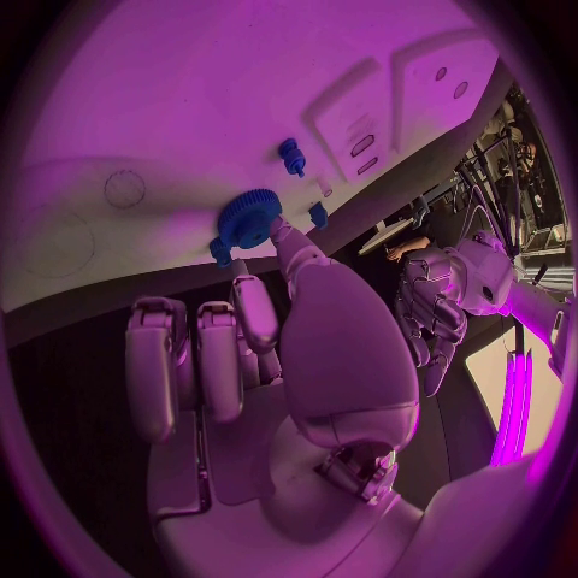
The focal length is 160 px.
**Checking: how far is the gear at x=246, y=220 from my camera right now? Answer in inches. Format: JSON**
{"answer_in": 5.0}

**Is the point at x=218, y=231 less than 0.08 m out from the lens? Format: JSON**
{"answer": false}

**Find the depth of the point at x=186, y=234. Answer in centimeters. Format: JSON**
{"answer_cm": 11.7}

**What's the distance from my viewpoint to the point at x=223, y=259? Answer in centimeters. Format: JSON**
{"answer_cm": 15.4}

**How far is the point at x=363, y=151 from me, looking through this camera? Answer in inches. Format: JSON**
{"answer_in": 4.4}

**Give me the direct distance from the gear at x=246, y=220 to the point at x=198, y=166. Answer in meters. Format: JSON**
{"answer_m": 0.056}

